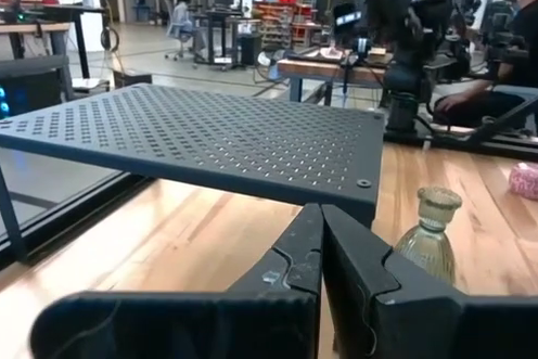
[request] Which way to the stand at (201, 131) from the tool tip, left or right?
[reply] left
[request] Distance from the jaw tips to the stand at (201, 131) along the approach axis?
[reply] 0.20 meters
